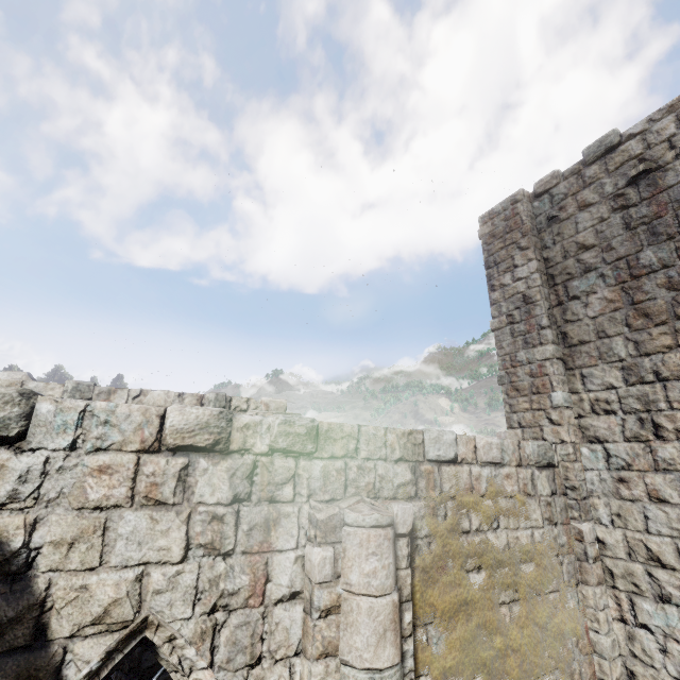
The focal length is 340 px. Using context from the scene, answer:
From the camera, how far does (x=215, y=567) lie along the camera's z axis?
329 cm

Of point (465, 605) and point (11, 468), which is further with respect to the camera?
point (465, 605)

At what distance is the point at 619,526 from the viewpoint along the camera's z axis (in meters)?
5.86

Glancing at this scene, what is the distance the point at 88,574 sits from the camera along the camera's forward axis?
2.83 meters

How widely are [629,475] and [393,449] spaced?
449 cm

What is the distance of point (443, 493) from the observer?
4.91 meters

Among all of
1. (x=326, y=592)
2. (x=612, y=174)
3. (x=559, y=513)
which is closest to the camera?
(x=326, y=592)

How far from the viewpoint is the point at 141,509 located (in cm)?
312

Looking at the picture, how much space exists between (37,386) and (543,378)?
31.7 feet

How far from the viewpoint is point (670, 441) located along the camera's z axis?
215 inches

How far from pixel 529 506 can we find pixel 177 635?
213 inches

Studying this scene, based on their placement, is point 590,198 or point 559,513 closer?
point 559,513

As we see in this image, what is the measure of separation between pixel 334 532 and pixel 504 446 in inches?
141

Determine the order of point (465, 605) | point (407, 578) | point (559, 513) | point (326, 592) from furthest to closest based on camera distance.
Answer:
point (559, 513), point (465, 605), point (407, 578), point (326, 592)

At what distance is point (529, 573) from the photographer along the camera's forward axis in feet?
17.5

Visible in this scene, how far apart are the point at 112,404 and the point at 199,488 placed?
3.82ft

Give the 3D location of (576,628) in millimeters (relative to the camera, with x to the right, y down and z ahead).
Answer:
(3846, 4693, 5531)

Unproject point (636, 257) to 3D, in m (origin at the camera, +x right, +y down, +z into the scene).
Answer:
(5.48, -1.52, 6.28)

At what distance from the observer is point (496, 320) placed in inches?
326

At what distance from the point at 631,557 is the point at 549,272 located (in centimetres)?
553

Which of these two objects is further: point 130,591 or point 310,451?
point 310,451

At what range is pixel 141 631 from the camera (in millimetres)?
2957

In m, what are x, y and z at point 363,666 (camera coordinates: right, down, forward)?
(0.23, 3.13, 3.26)
